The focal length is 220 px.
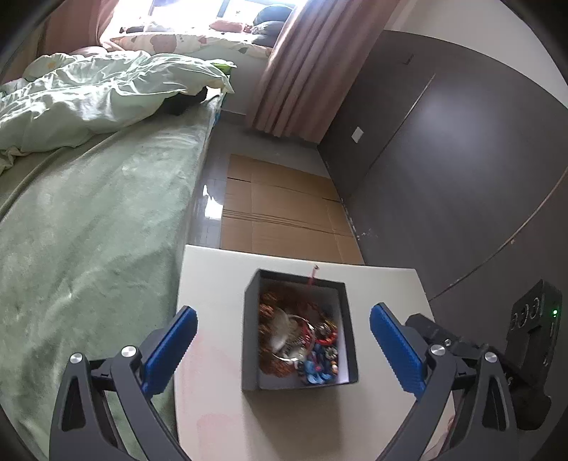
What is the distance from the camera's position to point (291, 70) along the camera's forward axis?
106.4 centimetres

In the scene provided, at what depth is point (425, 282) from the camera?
709 millimetres

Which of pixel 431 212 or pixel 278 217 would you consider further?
pixel 278 217

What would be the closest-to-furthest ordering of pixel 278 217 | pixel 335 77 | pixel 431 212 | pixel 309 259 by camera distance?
pixel 431 212, pixel 309 259, pixel 278 217, pixel 335 77

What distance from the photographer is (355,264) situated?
103.2cm

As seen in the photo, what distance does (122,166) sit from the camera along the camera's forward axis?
0.297 meters

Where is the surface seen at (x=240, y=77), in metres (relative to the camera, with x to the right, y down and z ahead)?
(-0.301, -1.138, 1.159)

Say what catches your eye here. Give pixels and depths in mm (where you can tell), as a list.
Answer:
- red cord [312, 275]
- green blanket [89, 227]
- silver bangle [291, 337]
- black open box [250, 333]: 194 mm
- brown bead bracelet [267, 309]
- dark wall [462, 160]: 569 mm

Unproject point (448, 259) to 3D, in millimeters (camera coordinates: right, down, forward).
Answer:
(596, 58, 623)

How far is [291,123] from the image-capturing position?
140.4cm

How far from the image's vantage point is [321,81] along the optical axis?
116.4 cm

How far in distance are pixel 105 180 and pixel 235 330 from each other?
32.3 centimetres

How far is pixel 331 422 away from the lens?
18.9 cm

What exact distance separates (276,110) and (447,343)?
1542 millimetres

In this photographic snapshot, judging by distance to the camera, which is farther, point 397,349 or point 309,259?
point 309,259

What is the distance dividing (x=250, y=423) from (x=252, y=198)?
98.2 centimetres

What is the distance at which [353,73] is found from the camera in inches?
44.33

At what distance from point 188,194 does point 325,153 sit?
142.9 centimetres
